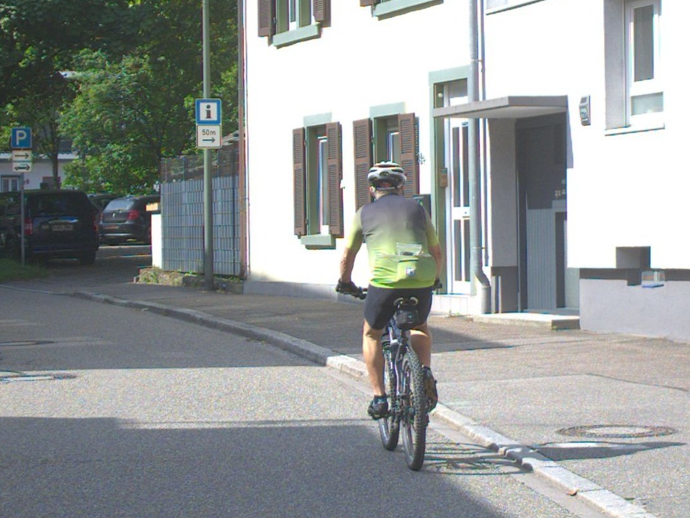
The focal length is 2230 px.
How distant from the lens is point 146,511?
1133 centimetres

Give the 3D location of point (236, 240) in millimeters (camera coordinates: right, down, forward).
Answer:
(-1813, -308, 37306)

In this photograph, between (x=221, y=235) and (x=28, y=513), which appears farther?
(x=221, y=235)

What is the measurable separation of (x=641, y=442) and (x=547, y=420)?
145 centimetres

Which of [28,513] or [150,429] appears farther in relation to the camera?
[150,429]

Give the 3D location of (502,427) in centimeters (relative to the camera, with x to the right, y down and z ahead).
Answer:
(107, 113, 1508)

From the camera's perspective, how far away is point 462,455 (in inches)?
536

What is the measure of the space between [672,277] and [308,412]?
6647mm

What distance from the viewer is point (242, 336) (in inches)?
1003

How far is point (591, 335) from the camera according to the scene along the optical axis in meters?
22.3

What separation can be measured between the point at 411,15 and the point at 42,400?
1223 centimetres

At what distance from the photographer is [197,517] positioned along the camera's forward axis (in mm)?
10985

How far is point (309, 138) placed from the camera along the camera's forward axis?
32708 millimetres

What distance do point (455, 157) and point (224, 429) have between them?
12396mm

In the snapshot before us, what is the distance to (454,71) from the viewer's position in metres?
27.1

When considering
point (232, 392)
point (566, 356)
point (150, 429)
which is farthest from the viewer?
point (566, 356)

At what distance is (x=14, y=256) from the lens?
47729mm

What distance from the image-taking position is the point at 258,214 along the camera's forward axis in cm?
3606

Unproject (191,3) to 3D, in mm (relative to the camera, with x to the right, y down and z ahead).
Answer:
(-3784, -6247, 54927)

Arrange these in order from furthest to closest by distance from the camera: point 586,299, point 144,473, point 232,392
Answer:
point 586,299, point 232,392, point 144,473

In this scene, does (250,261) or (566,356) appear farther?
(250,261)

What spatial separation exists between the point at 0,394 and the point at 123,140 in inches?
1936

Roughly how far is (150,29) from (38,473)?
1320 inches
